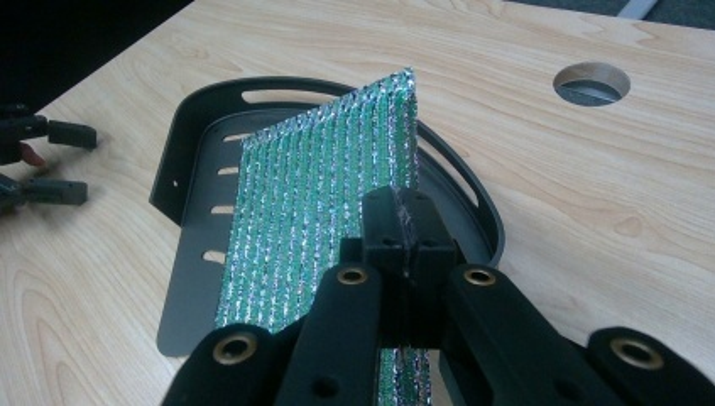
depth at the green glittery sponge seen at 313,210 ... 14 centimeters
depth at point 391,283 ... 8 centimeters
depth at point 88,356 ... 25 centimeters
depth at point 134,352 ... 24 centimeters
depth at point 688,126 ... 23 centimeters
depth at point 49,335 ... 27 centimeters
